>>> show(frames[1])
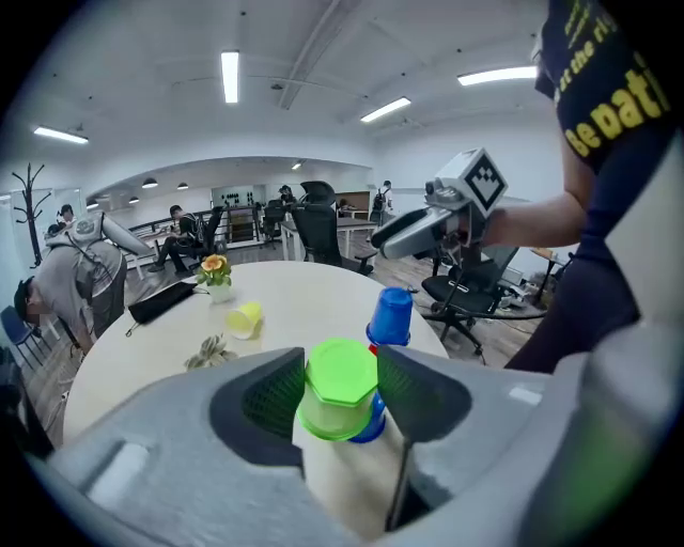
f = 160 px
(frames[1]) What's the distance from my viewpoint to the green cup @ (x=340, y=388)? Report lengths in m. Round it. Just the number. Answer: 0.1
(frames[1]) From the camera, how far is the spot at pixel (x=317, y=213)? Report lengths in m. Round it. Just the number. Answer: 1.0
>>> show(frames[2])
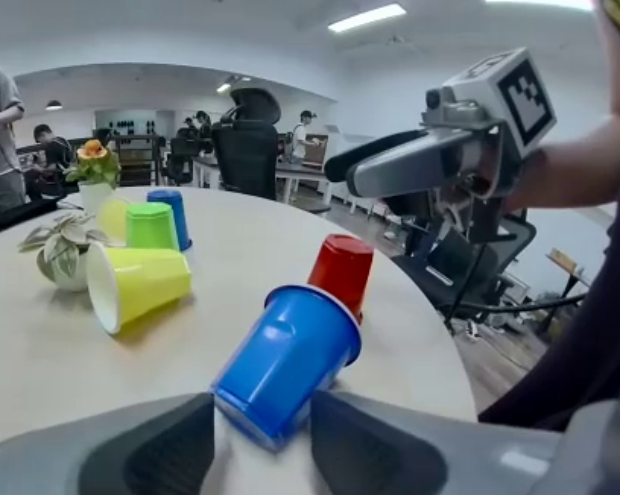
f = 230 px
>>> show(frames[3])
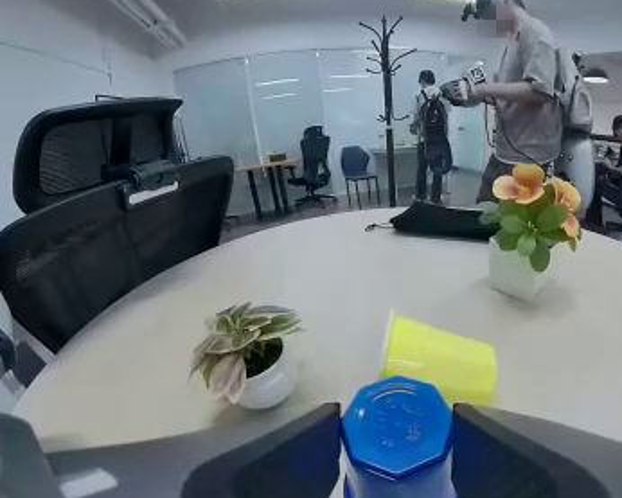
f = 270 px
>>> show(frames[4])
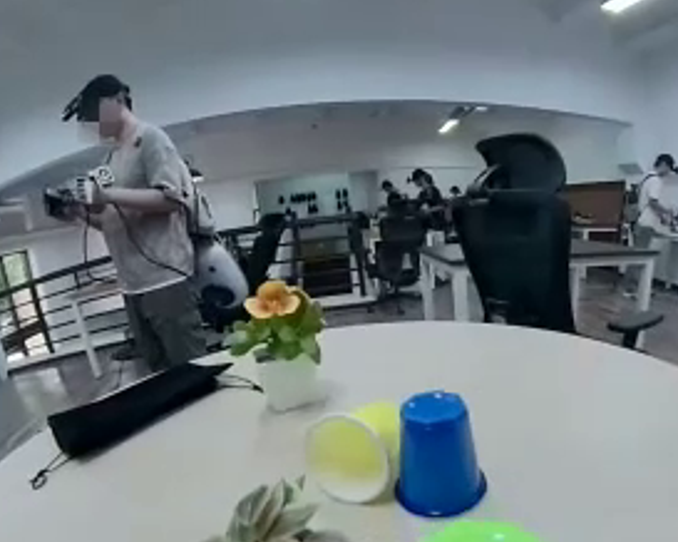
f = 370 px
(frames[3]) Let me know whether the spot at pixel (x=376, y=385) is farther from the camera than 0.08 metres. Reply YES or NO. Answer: YES
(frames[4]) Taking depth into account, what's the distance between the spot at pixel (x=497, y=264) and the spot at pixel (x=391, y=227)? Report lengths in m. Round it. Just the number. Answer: 2.6
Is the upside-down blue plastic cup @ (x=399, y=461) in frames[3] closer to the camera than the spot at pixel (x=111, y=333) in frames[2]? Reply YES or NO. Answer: YES
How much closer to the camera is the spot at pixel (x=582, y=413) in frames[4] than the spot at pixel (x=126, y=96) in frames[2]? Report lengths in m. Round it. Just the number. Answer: 2.7
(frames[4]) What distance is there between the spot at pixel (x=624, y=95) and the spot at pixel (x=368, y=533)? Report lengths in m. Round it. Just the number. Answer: 5.4
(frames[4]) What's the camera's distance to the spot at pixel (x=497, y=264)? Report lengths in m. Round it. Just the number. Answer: 1.1
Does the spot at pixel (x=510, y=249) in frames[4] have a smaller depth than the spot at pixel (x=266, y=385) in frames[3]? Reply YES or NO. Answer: NO
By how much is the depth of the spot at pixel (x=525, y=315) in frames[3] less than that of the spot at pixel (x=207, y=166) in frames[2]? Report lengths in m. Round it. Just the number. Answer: 1.4
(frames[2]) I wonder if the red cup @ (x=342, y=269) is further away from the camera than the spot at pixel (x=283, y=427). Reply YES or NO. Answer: YES
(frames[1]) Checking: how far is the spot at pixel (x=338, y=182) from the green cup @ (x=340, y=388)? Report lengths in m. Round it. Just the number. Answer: 5.7
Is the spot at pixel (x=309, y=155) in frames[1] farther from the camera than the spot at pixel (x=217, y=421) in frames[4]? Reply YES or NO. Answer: YES
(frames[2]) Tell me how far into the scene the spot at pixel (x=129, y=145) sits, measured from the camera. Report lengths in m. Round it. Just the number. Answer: 3.2
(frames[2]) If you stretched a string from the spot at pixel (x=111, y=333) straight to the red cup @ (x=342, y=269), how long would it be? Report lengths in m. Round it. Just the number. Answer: 0.2
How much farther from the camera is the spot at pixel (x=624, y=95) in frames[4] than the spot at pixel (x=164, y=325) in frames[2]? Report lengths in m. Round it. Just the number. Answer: 3.6
